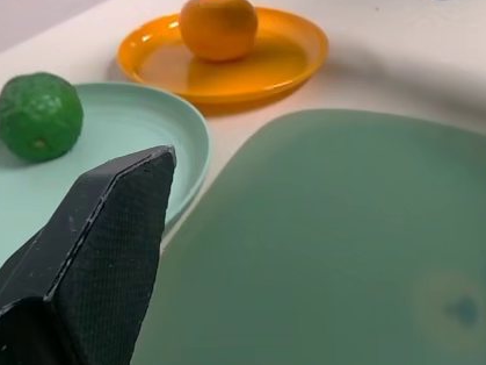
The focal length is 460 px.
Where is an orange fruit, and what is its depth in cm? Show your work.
Pixel: (219, 23)
Edges: (179, 27), (258, 27)
Apparent span = 258 - 179 = 79 px
True span ≈ 7.2 cm
Depth = focal length * true span / apparent span = 460 * 7.2 / 79 = 41.9 cm
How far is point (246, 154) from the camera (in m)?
0.318
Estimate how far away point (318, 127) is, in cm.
34.6
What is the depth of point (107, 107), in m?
0.361
